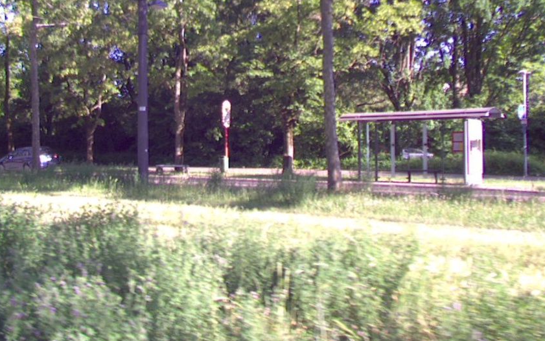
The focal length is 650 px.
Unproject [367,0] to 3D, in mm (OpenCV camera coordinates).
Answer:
(4546, -8006, 31560)

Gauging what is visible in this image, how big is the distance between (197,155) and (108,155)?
1407cm

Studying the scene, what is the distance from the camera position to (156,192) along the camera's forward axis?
58.6 ft

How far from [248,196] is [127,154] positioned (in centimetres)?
3564

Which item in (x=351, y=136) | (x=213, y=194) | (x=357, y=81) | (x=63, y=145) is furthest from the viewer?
(x=63, y=145)

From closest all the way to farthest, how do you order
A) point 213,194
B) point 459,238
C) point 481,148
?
point 459,238 → point 213,194 → point 481,148

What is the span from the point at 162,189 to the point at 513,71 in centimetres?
2112

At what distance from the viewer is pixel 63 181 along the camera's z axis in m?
22.0

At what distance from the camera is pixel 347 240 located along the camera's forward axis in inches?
374

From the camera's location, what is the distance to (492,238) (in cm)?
885

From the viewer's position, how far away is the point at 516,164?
30130mm

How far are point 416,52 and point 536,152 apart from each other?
8.46 meters

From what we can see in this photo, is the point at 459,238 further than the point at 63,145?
No

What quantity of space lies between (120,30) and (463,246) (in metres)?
31.9

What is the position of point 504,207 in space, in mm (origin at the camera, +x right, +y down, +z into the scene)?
(4382, 676, 12891)

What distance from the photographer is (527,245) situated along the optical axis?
27.7 feet

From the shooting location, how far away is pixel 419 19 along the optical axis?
1106 inches

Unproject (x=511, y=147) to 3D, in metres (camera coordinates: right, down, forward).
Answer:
(12.22, -1.21, 34.65)

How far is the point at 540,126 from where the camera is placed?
110ft

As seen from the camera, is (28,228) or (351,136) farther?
(351,136)

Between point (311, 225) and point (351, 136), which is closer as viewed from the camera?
point (311, 225)

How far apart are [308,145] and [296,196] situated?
30.4 metres

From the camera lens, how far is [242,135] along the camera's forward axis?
39.7m
